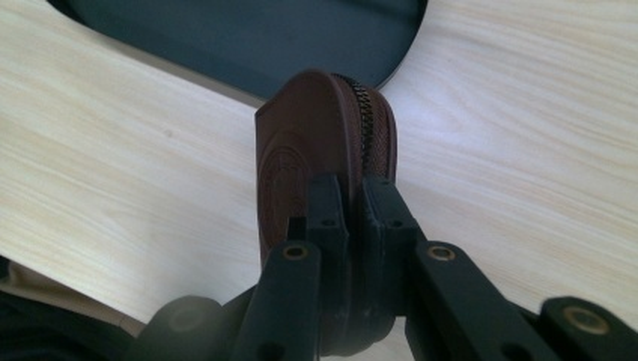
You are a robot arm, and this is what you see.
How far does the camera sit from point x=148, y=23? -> 251 mm
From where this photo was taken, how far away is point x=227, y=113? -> 250 mm
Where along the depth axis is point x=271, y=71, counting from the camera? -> 244 mm
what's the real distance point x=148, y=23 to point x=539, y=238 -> 336 mm
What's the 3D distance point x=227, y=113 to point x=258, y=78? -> 35 mm
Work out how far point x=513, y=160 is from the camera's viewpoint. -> 234 mm
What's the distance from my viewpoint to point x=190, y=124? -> 253 mm
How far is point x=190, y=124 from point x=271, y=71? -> 75 mm
